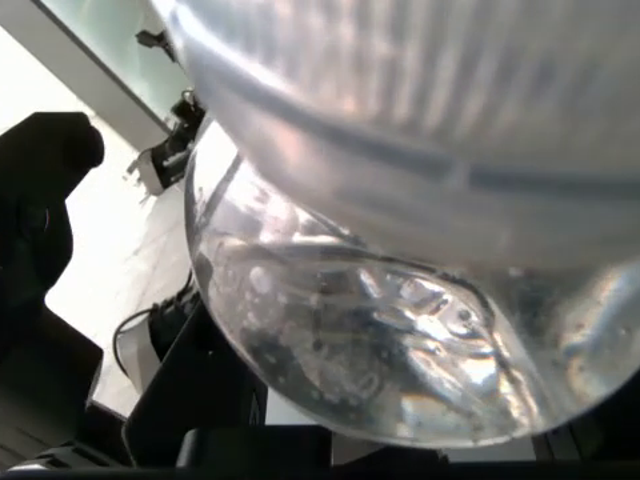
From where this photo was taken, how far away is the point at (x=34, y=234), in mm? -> 177
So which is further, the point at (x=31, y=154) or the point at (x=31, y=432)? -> point at (x=31, y=432)
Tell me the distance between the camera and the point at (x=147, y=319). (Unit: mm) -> 693
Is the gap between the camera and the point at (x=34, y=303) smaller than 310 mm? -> yes
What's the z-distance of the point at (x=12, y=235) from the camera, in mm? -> 164
